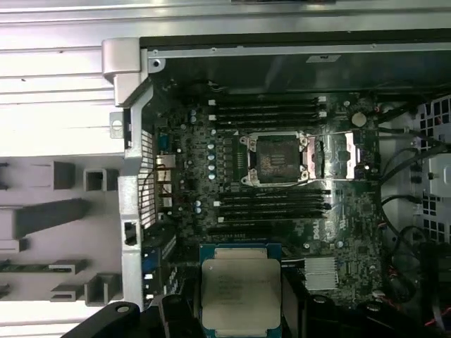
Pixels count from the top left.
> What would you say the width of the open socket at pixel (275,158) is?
8.0 centimetres.
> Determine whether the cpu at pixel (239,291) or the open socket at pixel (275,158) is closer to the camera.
The cpu.
